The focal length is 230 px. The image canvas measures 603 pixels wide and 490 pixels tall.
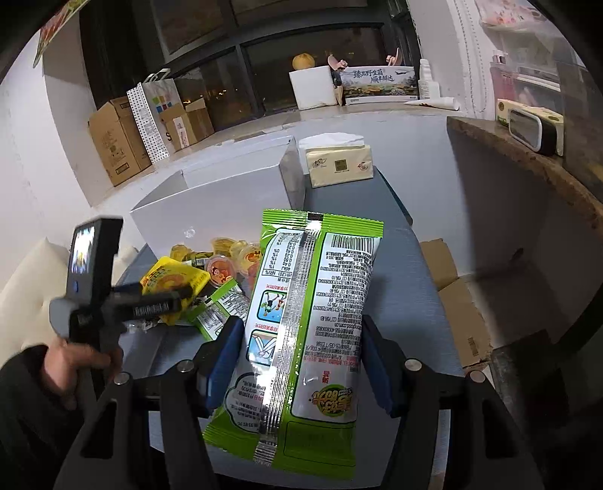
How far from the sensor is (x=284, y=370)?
0.096 m

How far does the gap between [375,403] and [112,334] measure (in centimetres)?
23.7

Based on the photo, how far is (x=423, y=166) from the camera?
0.568 metres

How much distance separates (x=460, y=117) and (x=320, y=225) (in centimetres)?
63.4

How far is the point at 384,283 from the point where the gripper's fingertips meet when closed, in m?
0.156

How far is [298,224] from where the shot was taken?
14.4 centimetres

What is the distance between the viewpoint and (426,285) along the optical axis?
23.3 centimetres

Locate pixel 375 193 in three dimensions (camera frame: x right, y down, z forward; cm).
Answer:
(14.8, -12.8, 41.1)

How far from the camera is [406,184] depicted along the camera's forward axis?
614 mm

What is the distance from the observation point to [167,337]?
25.7cm

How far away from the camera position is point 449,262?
68.2 cm

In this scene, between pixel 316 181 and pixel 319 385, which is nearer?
pixel 319 385

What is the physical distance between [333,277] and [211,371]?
0.244ft

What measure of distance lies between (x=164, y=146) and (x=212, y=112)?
0.348 meters

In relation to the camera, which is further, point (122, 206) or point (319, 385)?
point (122, 206)

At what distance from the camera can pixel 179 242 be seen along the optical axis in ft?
1.187

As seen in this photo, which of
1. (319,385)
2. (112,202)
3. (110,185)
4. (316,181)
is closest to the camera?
(319,385)

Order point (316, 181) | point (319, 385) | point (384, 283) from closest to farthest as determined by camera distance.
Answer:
point (319, 385) → point (384, 283) → point (316, 181)

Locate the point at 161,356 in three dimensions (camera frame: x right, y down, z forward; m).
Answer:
(-0.170, 0.119, 0.235)

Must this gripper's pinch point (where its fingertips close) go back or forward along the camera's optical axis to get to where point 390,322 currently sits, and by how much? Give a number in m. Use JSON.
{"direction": "forward", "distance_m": 0.083}

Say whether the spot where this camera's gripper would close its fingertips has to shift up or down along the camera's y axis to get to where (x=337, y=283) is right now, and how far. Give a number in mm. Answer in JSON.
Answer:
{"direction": "up", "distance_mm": 25}

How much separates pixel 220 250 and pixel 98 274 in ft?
0.645

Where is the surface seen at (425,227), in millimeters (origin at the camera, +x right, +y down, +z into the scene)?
(442, -115, 706)

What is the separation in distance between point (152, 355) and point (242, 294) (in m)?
0.148

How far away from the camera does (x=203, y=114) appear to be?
88.8 centimetres

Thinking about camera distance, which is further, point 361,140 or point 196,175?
point 196,175

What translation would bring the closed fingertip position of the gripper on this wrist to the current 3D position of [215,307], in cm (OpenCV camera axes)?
(-9.9, 2.0, 13.2)
